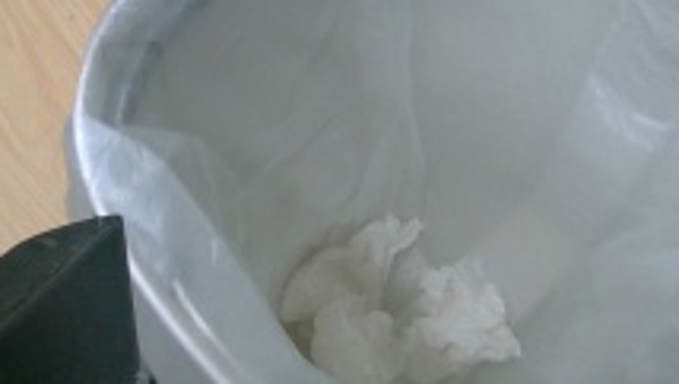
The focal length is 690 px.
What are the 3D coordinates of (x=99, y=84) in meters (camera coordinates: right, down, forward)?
(-0.055, -0.025, 0.167)

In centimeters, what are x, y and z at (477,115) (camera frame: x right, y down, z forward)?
(6.4, -3.5, 31.5)

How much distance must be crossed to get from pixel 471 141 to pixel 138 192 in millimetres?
205

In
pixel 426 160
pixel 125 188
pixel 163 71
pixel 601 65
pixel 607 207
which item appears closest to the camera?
pixel 125 188

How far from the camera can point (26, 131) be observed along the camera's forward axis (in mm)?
457

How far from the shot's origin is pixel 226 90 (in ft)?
0.75

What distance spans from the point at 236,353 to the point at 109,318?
2.30 inches

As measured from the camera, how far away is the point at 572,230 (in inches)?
13.06

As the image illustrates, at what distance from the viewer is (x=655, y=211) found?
275mm

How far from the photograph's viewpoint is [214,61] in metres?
0.21

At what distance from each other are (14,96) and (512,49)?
1.111 feet

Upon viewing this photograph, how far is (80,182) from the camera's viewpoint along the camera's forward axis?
154 millimetres

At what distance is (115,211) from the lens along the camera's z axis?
0.15 m

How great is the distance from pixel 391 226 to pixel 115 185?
23.3 cm

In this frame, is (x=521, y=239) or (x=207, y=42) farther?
(x=521, y=239)

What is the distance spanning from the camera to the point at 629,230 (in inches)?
11.48

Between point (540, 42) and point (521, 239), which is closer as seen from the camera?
point (540, 42)
